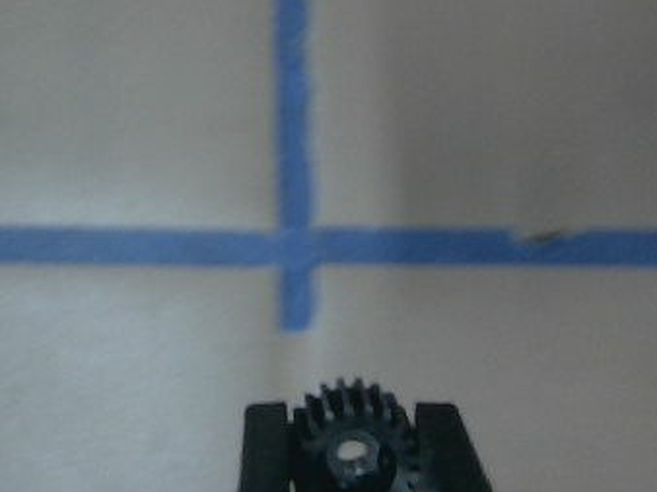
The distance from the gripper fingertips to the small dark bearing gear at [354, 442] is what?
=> It measures 0.009 metres.
